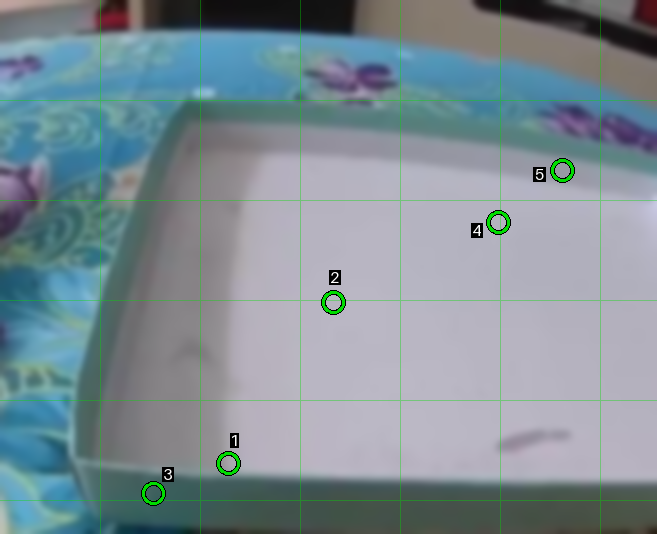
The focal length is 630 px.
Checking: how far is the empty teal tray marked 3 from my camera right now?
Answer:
about 145mm
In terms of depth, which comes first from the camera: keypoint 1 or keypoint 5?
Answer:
keypoint 1
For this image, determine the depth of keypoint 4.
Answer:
about 305mm
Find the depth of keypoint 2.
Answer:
about 242mm
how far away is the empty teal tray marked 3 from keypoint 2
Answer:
about 116mm
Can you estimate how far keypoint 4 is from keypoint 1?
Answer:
about 189mm
